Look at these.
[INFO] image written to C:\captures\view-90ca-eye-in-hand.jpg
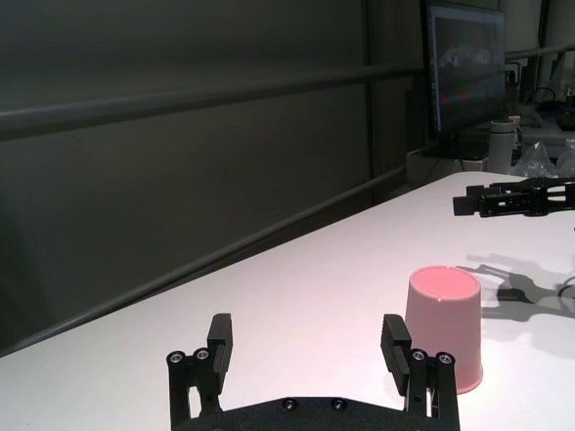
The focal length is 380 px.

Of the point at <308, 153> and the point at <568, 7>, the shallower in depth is the point at <308, 153>.
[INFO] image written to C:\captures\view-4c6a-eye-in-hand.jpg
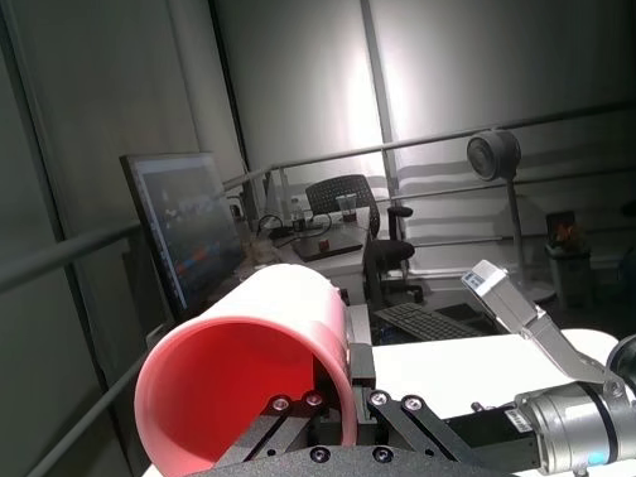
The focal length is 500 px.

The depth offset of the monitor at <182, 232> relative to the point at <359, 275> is -0.35 metres.
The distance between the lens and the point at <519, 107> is 2.92 metres.
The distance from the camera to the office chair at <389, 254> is 2.98 metres.
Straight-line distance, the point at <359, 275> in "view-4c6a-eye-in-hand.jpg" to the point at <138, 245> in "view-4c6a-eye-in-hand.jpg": 0.65 metres.
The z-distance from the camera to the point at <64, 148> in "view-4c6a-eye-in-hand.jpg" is 1.38 metres.
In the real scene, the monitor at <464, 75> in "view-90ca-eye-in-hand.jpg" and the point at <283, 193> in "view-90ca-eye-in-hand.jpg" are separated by 0.67 metres, point to point.
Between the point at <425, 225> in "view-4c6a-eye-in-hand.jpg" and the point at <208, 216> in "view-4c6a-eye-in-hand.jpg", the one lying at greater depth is the point at <425, 225> in "view-4c6a-eye-in-hand.jpg".
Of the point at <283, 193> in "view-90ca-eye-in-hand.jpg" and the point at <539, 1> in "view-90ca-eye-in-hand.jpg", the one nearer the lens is the point at <283, 193> in "view-90ca-eye-in-hand.jpg".
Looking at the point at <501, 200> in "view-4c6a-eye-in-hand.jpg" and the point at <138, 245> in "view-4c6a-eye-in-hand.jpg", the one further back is the point at <501, 200> in "view-4c6a-eye-in-hand.jpg".
